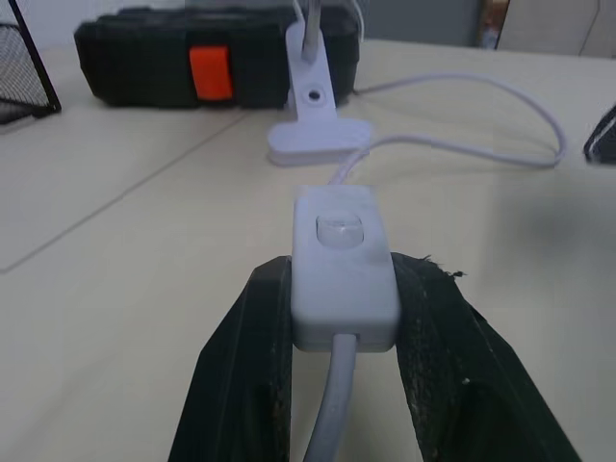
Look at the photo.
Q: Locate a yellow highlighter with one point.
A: not in frame
